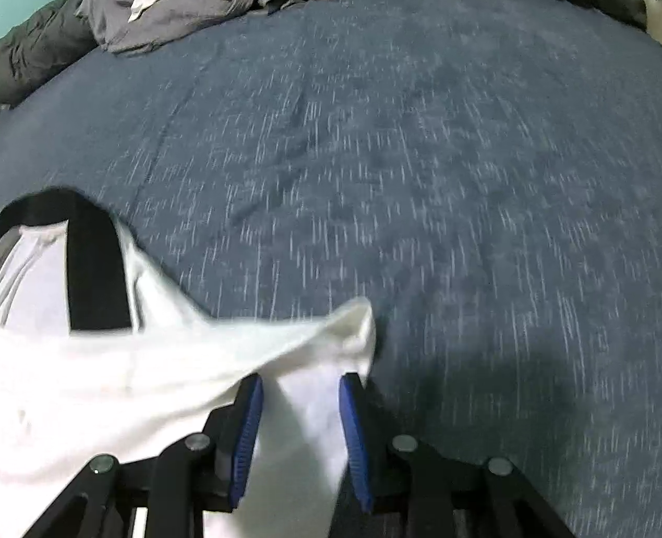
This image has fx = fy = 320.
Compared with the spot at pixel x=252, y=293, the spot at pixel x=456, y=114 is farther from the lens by 0.04 meters.
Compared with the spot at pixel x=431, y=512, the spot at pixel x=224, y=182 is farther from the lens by 0.14 meters.
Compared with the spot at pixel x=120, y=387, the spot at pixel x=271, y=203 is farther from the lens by 0.05 meters.
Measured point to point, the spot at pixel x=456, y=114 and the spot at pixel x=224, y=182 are 0.16 meters apart.
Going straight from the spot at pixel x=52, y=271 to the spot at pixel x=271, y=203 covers 0.18 meters.
